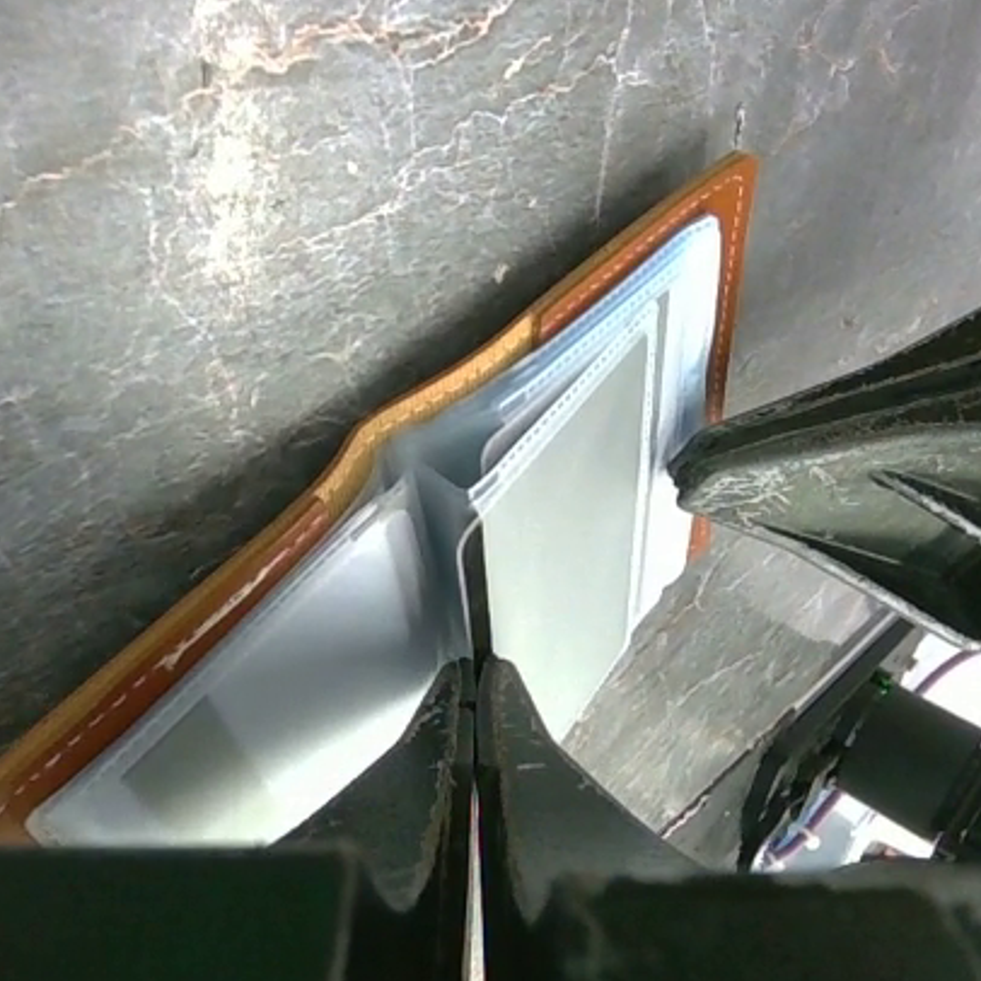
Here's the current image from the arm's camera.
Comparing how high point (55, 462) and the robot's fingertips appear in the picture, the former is higher.
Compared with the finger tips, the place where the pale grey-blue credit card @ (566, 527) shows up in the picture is higher.
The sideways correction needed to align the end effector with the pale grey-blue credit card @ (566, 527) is 1.5 cm right.
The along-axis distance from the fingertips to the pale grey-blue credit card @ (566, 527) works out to 2.6 cm.
